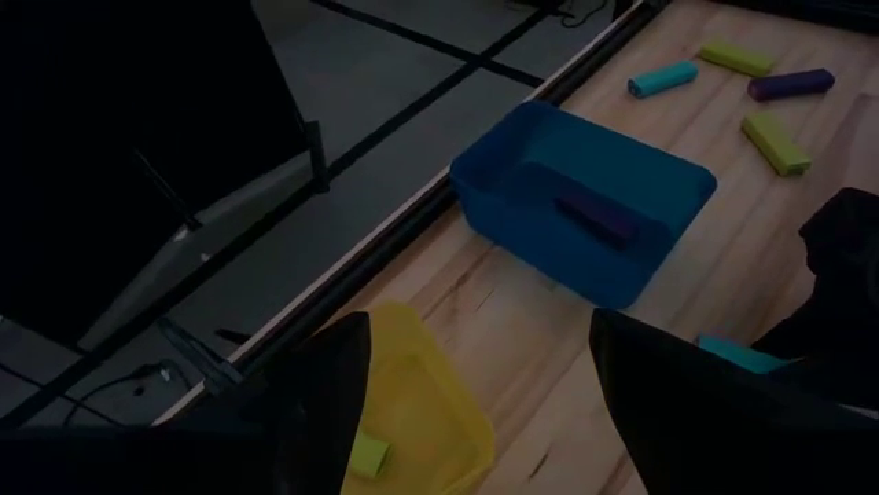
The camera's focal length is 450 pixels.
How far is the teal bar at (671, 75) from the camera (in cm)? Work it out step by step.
Actual size ≈ 8.2 cm
Edges: (629, 90), (696, 68)
Size in pixels = √((696 − 629)² + (90 − 68)²) = 71 px
Depth = focal length × actual size / size in pixels = 450 × 8.2 / 71 = 52.0 cm
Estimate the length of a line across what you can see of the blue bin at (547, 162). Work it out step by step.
Actual size ≈ 13.5 cm
Edges: (531, 263), (610, 131)
Size in pixels = √((610 − 531)² + (263 − 131)²) = 154 px
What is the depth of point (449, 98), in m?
1.955
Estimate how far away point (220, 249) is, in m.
1.601
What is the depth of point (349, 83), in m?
2.130
